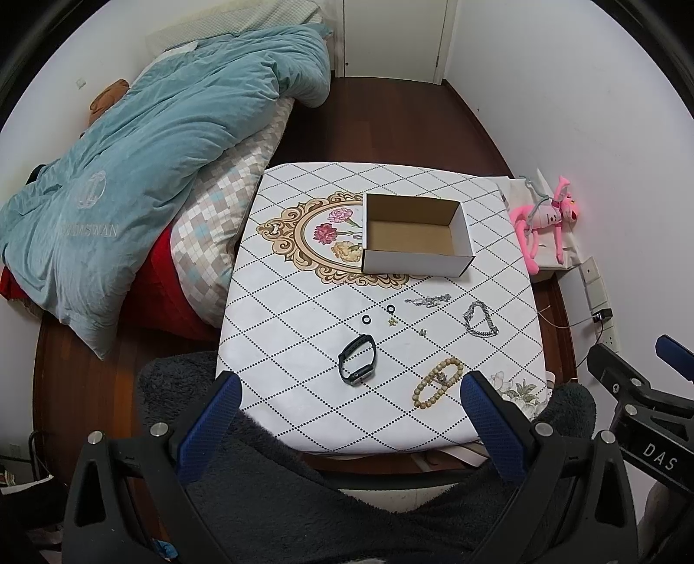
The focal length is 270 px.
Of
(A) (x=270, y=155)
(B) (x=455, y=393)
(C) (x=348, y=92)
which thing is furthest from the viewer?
(C) (x=348, y=92)

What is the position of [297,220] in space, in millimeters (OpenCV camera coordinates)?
(-101, -146, 502)

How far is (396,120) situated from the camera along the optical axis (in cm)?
140.6

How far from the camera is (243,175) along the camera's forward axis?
542 mm

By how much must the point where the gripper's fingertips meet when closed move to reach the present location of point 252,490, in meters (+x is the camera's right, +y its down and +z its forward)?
(-0.124, 0.214, 0.126)

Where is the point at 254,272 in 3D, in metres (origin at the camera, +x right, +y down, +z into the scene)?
(-0.170, -0.041, 0.454)

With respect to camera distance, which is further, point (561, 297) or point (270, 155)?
point (561, 297)

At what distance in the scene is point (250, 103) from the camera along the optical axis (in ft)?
1.617

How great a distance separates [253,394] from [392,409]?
0.694ft

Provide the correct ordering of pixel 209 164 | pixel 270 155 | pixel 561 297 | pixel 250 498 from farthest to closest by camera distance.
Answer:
pixel 561 297
pixel 270 155
pixel 209 164
pixel 250 498

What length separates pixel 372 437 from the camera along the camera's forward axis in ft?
1.142

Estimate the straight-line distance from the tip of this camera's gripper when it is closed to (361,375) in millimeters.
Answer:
256

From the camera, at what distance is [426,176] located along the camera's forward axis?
559 mm

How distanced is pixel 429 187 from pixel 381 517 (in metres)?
0.620

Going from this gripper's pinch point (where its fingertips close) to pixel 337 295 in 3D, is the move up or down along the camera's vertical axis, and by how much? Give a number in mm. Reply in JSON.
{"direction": "up", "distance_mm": 34}

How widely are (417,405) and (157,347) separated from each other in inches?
39.19

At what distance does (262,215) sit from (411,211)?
295mm

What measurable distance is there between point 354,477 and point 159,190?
60.9 centimetres

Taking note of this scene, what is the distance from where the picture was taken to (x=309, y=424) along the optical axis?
1.162 feet

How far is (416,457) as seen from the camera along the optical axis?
0.635 metres

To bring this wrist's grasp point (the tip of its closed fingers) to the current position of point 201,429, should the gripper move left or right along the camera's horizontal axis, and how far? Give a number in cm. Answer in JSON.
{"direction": "left", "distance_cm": 4.9}

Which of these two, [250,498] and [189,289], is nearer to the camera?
[250,498]

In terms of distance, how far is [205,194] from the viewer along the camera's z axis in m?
0.486

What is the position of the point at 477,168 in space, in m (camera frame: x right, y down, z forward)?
(0.712, -0.706, 1.243)

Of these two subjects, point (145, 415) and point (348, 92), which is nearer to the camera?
point (145, 415)

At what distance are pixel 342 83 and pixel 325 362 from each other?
2224 millimetres

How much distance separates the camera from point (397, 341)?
40.8 cm
